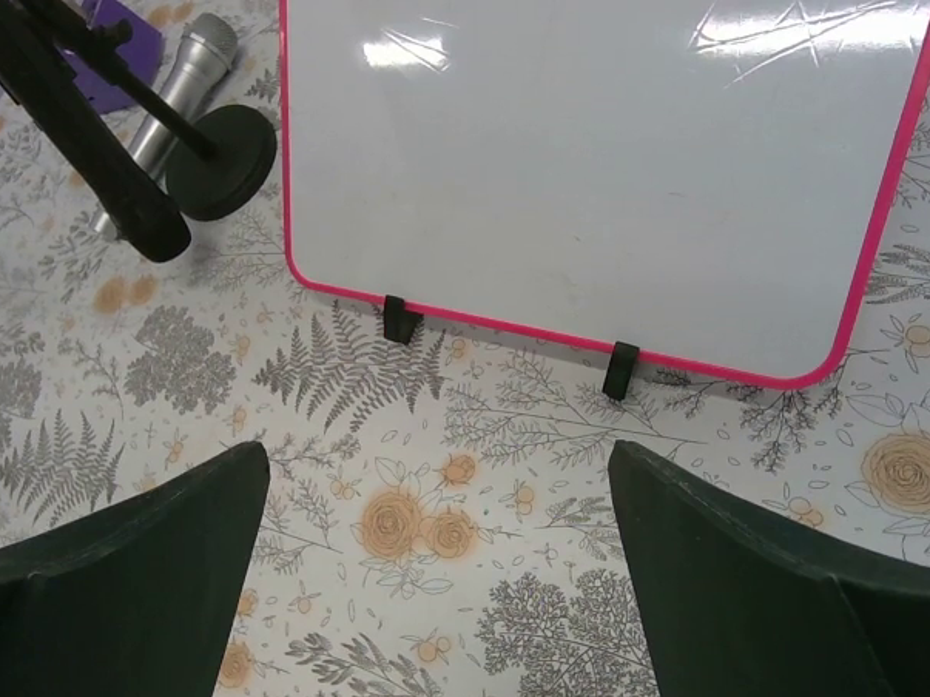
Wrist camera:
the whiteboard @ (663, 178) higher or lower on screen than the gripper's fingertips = higher
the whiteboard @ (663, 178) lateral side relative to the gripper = right
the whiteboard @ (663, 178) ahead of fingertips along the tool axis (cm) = 19
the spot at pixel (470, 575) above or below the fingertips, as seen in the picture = below
